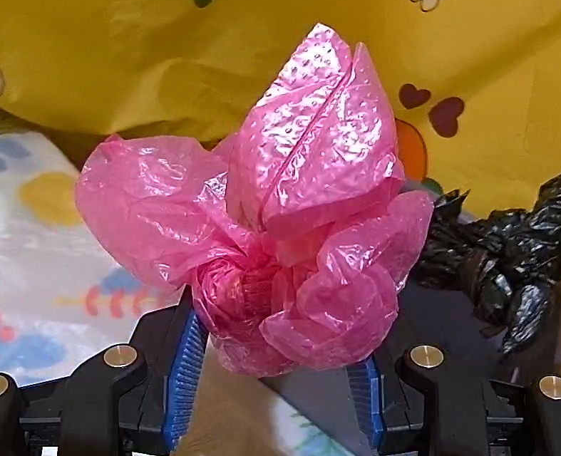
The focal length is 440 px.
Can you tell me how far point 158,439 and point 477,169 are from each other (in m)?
0.480

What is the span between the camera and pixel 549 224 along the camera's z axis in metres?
0.183

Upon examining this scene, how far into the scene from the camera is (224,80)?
0.560m

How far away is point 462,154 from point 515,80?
110 mm

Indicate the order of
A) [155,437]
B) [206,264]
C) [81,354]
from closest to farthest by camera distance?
1. [155,437]
2. [206,264]
3. [81,354]

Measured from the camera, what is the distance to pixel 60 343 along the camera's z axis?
0.249 metres

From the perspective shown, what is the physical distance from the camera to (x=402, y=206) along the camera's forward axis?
76 mm

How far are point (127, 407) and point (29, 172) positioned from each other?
0.346 metres

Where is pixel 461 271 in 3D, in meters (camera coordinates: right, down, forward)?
(0.091, 0.024, 0.207)

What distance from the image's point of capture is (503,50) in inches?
14.97

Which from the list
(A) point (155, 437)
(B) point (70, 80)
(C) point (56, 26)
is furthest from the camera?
(B) point (70, 80)

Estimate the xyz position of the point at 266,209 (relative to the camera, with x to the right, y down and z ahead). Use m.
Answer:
(-0.002, -0.003, 0.070)

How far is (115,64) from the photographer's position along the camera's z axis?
0.454m

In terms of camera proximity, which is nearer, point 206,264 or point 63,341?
point 206,264

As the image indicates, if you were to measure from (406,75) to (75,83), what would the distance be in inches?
14.41

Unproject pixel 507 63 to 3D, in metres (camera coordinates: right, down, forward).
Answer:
(0.242, -0.166, 0.388)

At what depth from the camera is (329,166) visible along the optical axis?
68 mm

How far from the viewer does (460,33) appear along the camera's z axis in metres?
0.392

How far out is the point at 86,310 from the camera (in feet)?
0.906

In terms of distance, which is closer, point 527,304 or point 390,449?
point 390,449

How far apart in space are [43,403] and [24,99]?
394 mm

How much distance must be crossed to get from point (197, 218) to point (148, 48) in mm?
457

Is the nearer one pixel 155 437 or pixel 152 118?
pixel 155 437
